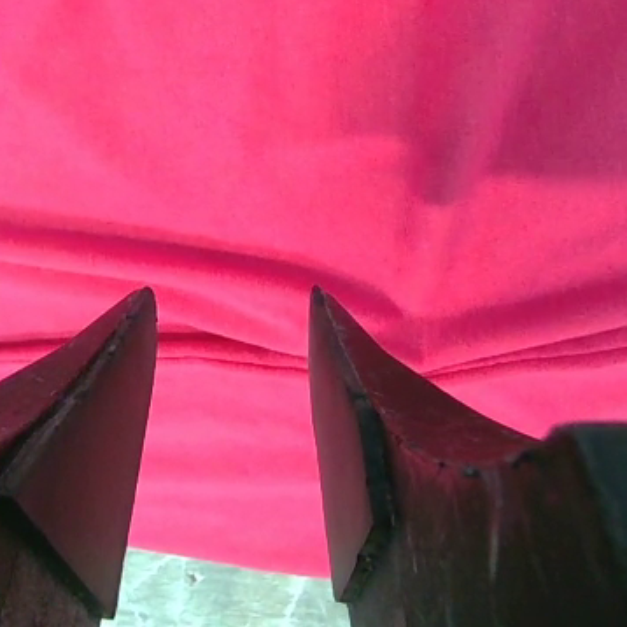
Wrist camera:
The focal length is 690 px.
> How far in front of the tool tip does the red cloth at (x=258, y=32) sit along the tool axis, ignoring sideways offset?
Approx. 58 mm
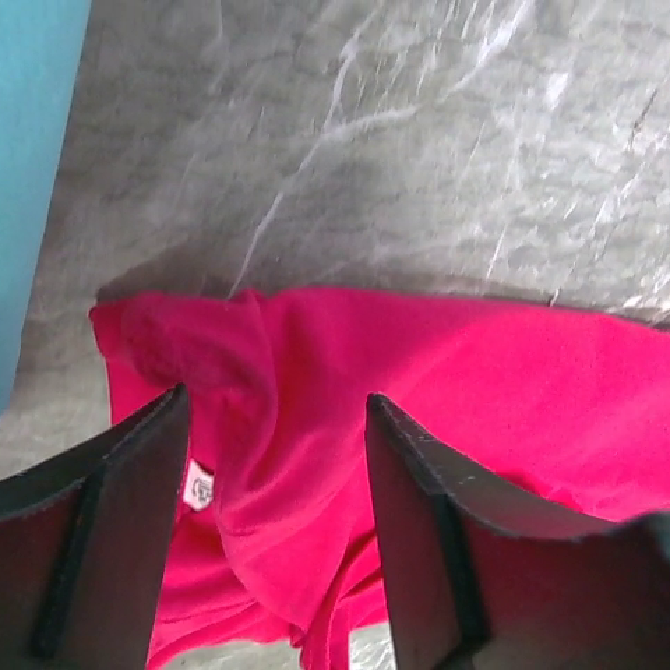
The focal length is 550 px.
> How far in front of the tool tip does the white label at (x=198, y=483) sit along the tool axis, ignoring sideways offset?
Approx. 11 mm
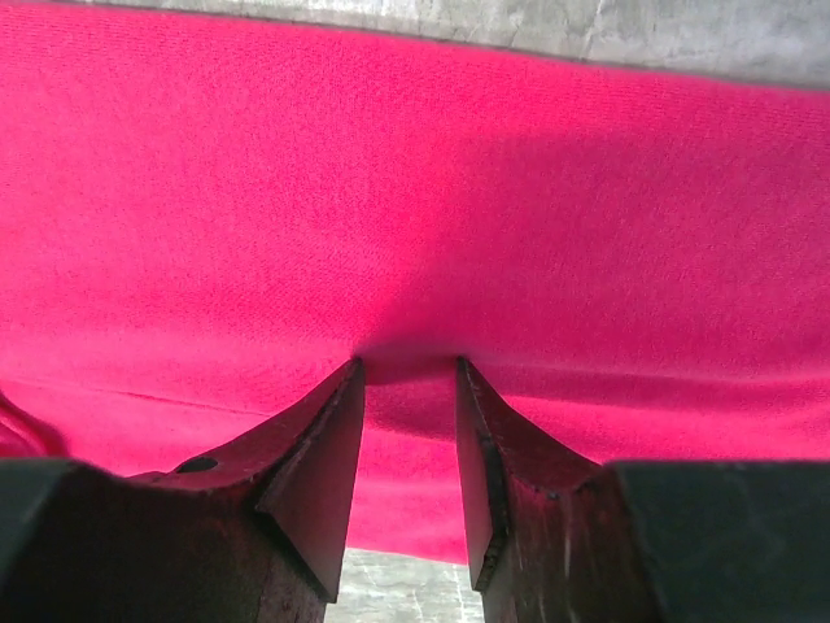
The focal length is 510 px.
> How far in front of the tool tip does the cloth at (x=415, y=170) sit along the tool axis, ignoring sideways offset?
Approx. 15 mm
